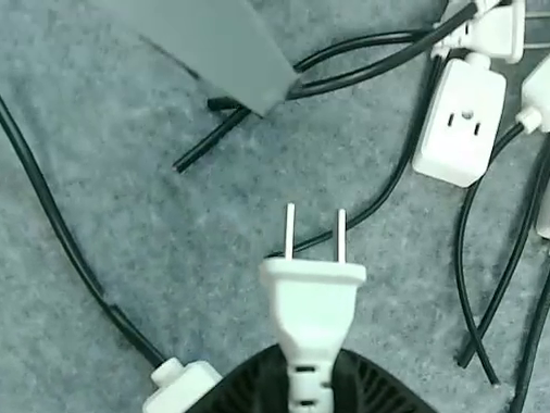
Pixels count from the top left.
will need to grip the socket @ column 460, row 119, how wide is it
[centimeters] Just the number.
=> 3
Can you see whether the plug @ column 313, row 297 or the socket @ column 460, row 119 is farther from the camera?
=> socket
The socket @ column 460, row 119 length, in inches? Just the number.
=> 2
